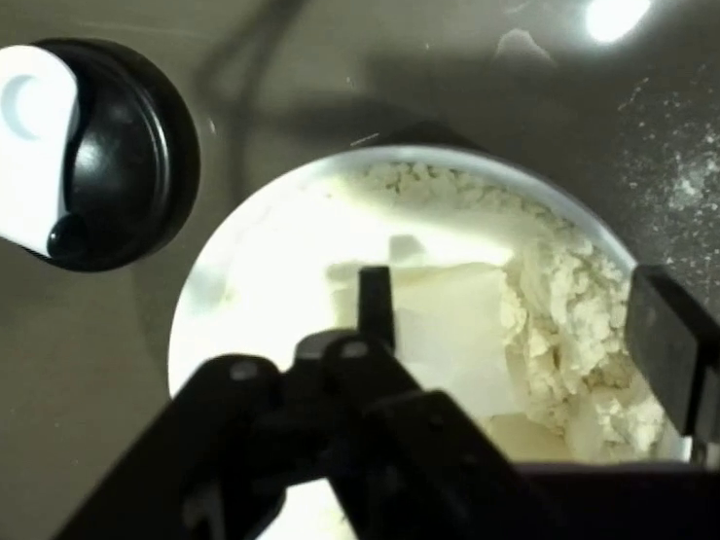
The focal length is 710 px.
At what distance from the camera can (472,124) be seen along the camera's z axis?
0.854 ft

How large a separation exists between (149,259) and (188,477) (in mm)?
232

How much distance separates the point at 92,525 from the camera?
87 millimetres

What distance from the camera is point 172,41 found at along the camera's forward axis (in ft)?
0.93

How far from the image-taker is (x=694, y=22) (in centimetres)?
23.2

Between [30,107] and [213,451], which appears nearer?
[213,451]

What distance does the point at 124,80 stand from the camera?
27.2 cm

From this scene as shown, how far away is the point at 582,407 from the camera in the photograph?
215mm

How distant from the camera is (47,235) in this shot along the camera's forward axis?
26.9 cm

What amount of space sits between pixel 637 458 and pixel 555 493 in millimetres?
129

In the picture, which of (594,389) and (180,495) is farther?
(594,389)

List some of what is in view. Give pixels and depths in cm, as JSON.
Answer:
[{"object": "round black-and-white lid", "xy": [93, 154], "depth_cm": 27.0}]

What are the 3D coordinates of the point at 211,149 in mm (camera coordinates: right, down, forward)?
(-60, -49, 292)

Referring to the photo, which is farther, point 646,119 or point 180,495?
point 646,119

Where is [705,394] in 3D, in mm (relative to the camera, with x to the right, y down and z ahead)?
(64, 23, 130)

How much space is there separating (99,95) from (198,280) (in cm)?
9.1

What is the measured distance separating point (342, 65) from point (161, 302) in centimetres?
13.2

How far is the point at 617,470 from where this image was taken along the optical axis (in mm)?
97
